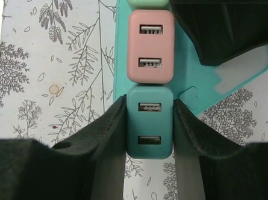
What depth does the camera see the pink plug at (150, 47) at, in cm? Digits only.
12.6
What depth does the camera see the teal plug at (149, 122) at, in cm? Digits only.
12.7
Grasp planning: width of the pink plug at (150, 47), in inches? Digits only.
1.0
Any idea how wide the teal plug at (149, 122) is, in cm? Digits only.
1.9
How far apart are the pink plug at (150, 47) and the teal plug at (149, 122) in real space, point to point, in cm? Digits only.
4.0
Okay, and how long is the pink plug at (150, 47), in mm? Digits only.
39
